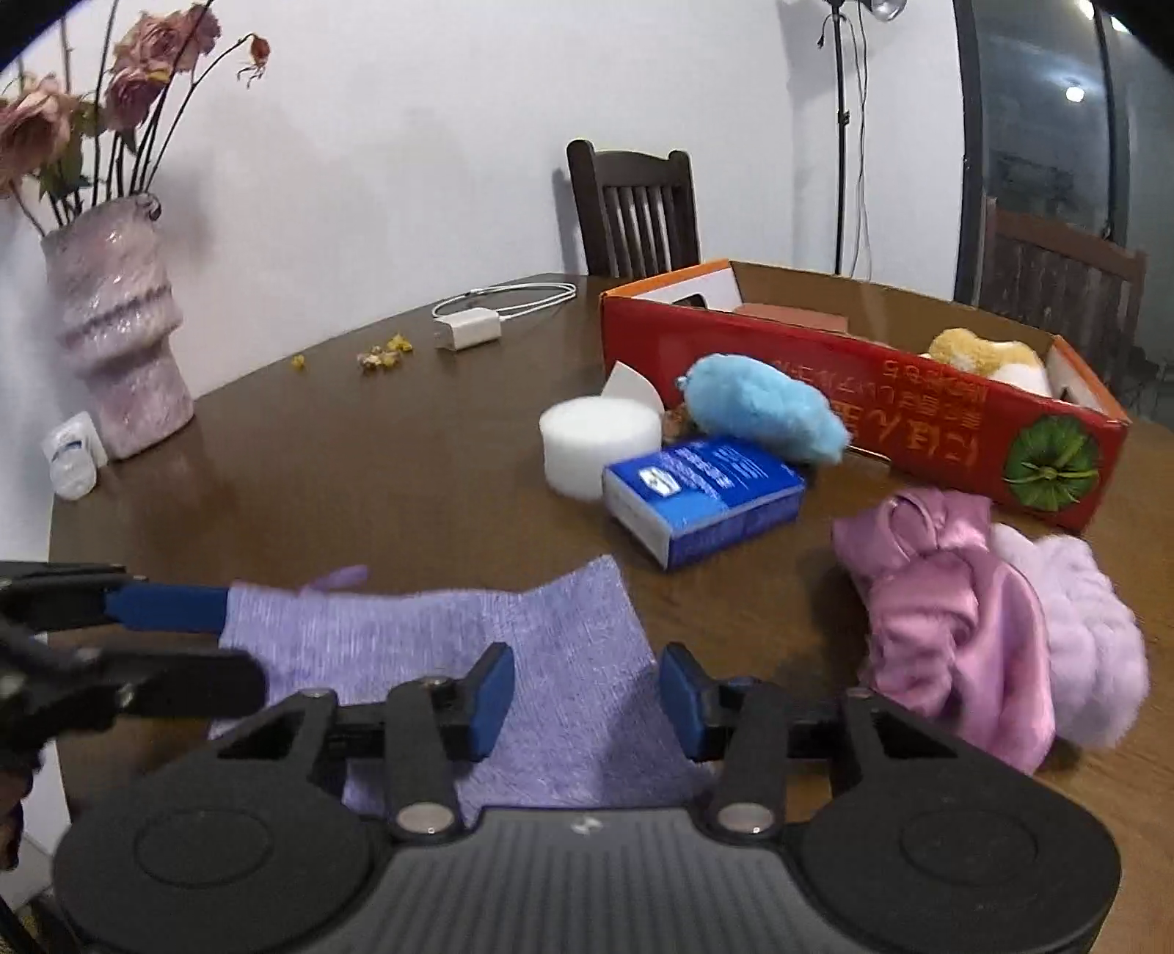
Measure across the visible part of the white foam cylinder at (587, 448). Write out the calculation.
Physical size ≈ 5.6 cm
Endpoints: (544, 454), (660, 439)
Size in pixels = √((660 - 544)² + (454 - 439)²) = 117 px
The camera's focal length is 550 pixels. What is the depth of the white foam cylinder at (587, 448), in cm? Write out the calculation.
Depth = focal length · physical size / size in pixels = 550 · 5.6 / 117 = 26.3 cm
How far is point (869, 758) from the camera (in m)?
0.065
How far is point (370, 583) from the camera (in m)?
0.220
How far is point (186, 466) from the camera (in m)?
0.349
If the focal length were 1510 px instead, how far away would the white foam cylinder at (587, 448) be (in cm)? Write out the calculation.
Depth = focal length · physical size / size in pixels = 1510 · 5.6 / 117 = 72.3 cm
